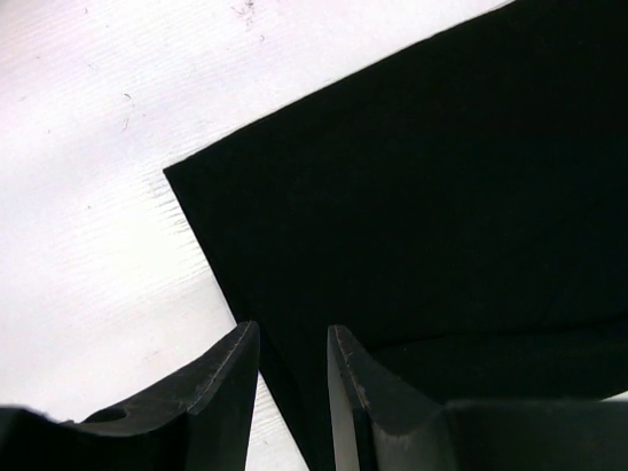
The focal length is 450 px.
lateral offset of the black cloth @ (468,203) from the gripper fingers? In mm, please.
111 millimeters to the right

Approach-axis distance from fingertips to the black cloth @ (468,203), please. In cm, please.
About 14.9 centimeters

